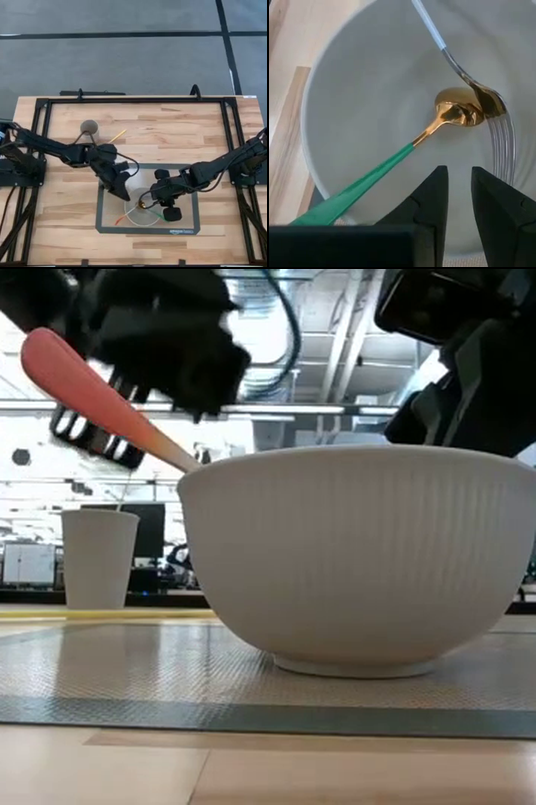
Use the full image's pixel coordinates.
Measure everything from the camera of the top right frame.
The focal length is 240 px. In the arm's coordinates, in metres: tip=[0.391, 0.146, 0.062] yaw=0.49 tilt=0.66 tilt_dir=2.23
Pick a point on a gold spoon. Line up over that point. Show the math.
Gold spoon: pixel (455, 111)
Where the gripper would land: (463, 186)
Gap right in the picture ≈ -0.004 m
Gap up in the picture ≈ 0.051 m
Picture right, in the arm's axes = (cos(yaw), sin(yaw)) = (cos(0.49), sin(0.49)) = (0.882, 0.471)
Picture up, in the arm's axes = (-sin(yaw), cos(yaw)) = (-0.471, 0.882)
Move = gap right * picture right + gap up * picture up = -0.004 * (0.882, 0.471) + 0.051 * (-0.471, 0.882) = (-0.028, 0.043) m
Goal = tip + move = (0.391, 0.146) + (-0.028, 0.043) = (0.363, 0.189) m
Length of the move = sqrt((-0.028)^2 + 0.043^2) = 0.051 m
Lined up to begin with (within 0.02 m)? 0.051 >= 0.02, so no
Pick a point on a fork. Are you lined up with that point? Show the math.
Fork: pixel (497, 123)
Where the gripper would land: (463, 186)
Gap right in the picture ≈ 0.026 m
Gap up in the picture ≈ 0.044 m
Picture right, in the arm's axes = (cos(yaw), sin(yaw)) = (cos(0.49), sin(0.49)) = (0.882, 0.471)
Picture up, in the arm's axes = (-sin(yaw), cos(yaw)) = (-0.471, 0.882)
Move = gap right * picture right + gap up * picture up = 0.026 * (0.882, 0.471) + 0.044 * (-0.471, 0.882) = (0.002, 0.051) m
Goal = tip + move = (0.391, 0.146) + (0.002, 0.051) = (0.393, 0.197) m
Length of the move = sqrt(0.002^2 + 0.051^2) = 0.051 m
Lined up (within 0.02 m)? 0.051 >= 0.02, so no
